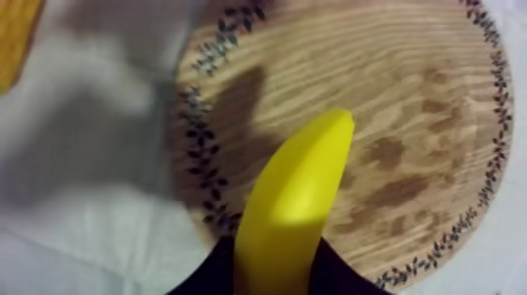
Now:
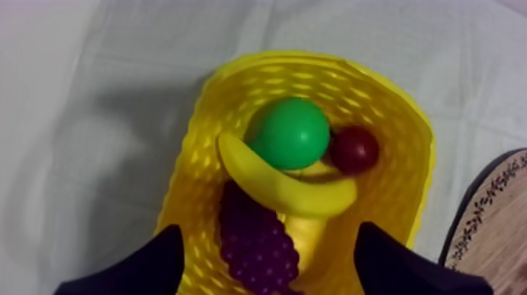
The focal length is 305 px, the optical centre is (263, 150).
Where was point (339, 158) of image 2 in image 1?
out of view
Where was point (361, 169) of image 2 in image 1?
out of view
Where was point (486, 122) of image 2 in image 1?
out of view
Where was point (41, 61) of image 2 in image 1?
out of view
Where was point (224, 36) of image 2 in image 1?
out of view
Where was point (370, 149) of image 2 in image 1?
out of view
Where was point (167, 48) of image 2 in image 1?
out of view
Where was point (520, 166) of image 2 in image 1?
out of view
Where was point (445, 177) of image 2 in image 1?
out of view
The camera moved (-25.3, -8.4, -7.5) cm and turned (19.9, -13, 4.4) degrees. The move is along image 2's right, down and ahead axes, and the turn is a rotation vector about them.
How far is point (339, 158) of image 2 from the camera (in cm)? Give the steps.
Same point in image 1: out of view, so can't triangulate
Depth by eye ≈ 29.0 cm
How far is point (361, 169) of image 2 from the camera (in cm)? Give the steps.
Same point in image 1: out of view, so can't triangulate
Depth by eye ≈ 28.9 cm
